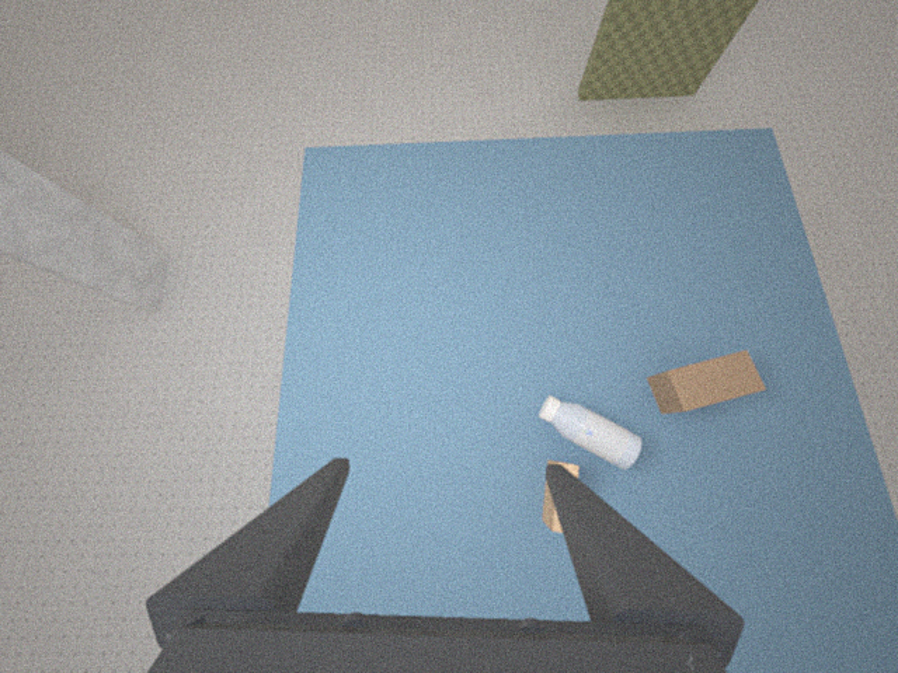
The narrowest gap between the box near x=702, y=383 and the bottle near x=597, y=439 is 52 millimetres.
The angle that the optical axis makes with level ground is 74 degrees.
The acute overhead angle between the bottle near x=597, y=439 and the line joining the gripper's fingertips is 28 degrees.
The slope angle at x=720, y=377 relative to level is 0 degrees.
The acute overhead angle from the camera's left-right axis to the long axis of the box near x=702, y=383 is 14 degrees.
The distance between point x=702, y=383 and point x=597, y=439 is 142 millimetres.
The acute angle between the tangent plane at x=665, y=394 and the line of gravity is 0 degrees.
